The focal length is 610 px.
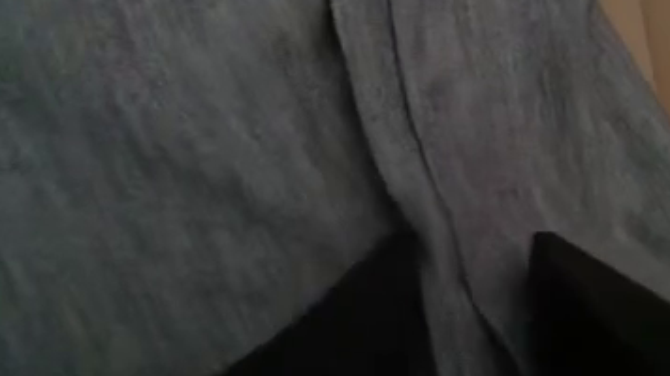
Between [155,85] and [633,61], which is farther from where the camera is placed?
[633,61]

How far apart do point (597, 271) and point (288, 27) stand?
6.6cm

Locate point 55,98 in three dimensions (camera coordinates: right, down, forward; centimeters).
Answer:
(-4.2, -1.4, 9.8)

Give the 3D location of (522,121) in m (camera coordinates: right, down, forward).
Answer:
(0.038, -0.013, 0.119)

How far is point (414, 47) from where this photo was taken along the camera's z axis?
116 mm

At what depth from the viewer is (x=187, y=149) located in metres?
0.101

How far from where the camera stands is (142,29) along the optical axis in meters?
0.103

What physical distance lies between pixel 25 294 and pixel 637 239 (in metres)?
0.111

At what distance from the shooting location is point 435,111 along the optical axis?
11.5 cm

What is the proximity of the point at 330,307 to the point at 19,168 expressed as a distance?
0.052 meters

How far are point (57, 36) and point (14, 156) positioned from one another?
0.020 meters

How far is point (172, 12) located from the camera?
10.5 cm

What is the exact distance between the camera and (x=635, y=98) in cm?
12.6

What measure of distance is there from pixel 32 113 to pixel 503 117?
8.1cm

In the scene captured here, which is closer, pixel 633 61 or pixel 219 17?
pixel 219 17

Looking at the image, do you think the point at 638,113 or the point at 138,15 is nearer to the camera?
the point at 138,15

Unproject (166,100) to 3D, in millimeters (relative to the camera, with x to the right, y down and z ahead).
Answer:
(-27, -14, 102)

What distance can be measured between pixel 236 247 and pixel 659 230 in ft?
0.290

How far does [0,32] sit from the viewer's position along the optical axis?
0.097 meters

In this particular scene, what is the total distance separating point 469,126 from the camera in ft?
0.381

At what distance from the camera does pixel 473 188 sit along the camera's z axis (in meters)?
0.114
